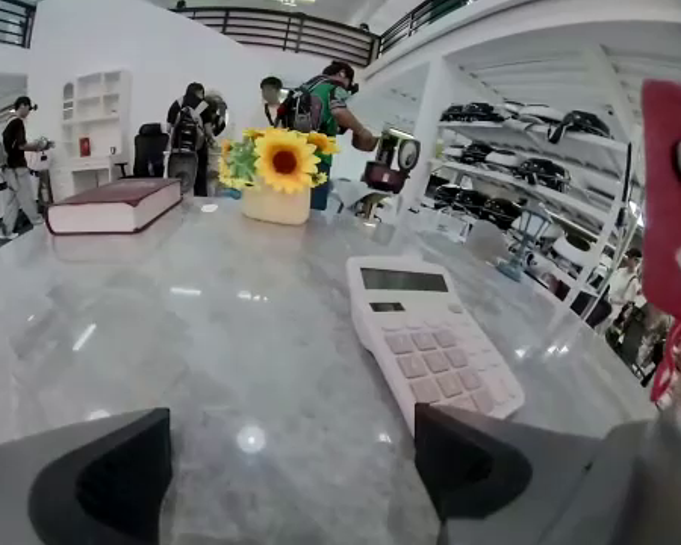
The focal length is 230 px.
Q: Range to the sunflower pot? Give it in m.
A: 0.320m
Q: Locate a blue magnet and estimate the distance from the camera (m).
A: not visible
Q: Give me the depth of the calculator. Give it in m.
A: 0.147m
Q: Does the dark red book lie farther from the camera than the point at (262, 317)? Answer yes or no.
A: yes
